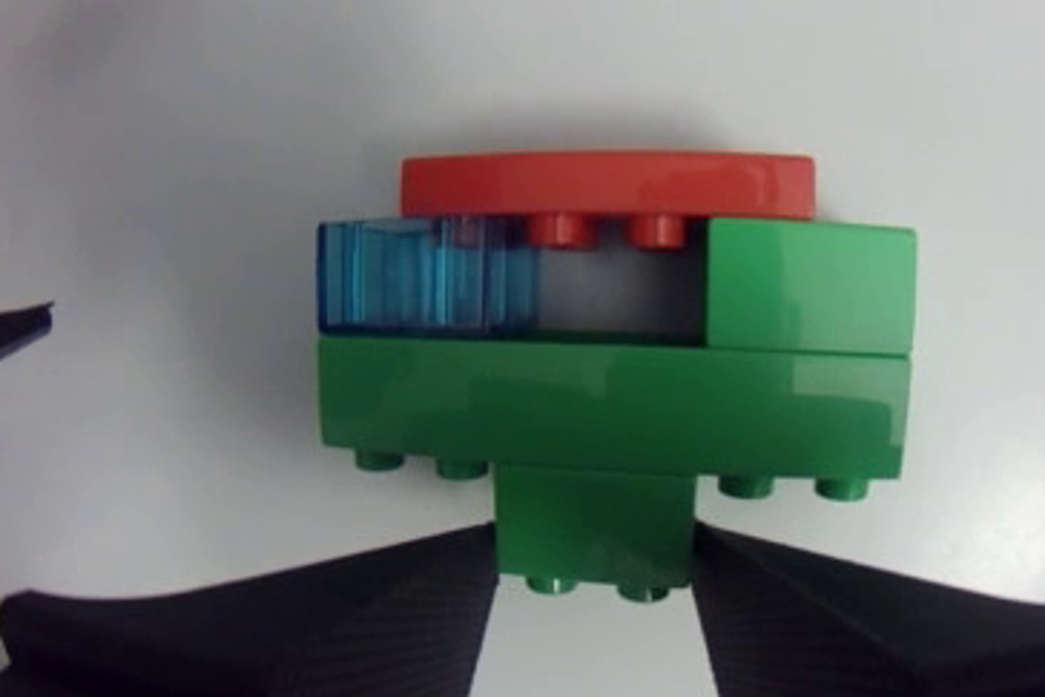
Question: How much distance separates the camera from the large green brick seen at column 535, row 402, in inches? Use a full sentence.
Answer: In this image, the depth of the large green brick seen at column 535, row 402 is roughly 3.6 inches.

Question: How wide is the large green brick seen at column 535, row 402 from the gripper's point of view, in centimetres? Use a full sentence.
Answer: A grasp on the large green brick seen at column 535, row 402 requires a jaw opening of about 1.7 centimetres.

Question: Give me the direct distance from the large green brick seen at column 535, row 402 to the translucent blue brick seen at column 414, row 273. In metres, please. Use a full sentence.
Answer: The straight-line distance between the large green brick seen at column 535, row 402 and the translucent blue brick seen at column 414, row 273 is 0.027 metres.

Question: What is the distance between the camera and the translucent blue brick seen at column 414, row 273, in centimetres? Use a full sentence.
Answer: The depth of the translucent blue brick seen at column 414, row 273 is 9.4 centimetres.

